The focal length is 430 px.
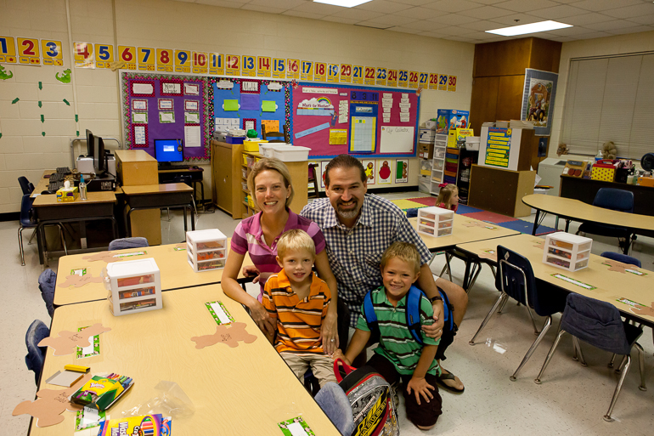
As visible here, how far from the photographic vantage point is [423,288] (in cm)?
231

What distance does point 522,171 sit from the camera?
7.01 meters

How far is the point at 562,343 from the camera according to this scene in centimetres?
315

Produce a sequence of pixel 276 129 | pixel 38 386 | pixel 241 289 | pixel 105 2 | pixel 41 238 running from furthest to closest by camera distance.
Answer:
pixel 276 129, pixel 105 2, pixel 41 238, pixel 241 289, pixel 38 386

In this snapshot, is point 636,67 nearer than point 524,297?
No

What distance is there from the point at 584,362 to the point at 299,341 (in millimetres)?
2091

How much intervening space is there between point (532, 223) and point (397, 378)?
17.1 ft

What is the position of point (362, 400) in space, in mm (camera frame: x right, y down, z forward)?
(139, 723, 1692)

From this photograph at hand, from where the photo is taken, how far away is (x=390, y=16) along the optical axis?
23.7 ft

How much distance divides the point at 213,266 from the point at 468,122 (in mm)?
7864

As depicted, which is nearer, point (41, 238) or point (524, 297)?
point (524, 297)

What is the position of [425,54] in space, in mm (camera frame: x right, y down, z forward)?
(2036, -3384, 8875)

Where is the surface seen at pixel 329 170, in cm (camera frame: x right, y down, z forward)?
(2, -25, 226)

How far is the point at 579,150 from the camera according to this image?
28.3 ft

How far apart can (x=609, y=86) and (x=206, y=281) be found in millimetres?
8698

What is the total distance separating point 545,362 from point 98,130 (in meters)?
6.38

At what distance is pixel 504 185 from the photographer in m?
7.24

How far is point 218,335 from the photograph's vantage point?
5.81ft

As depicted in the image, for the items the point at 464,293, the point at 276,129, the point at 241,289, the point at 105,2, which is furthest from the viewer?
the point at 276,129

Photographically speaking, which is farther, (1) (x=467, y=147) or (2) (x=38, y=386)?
(1) (x=467, y=147)

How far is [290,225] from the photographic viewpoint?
7.30 ft

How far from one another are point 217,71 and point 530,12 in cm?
495

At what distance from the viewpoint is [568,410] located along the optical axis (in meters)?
2.42
